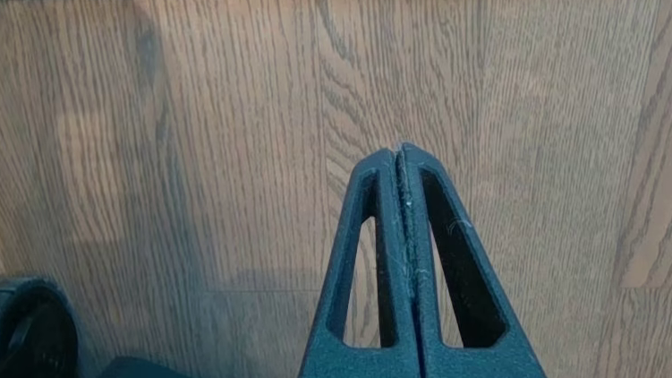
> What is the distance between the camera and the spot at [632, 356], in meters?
0.535 meters
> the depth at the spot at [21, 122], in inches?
19.3 inches
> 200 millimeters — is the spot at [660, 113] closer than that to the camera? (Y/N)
N
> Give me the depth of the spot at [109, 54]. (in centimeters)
46.1 centimeters
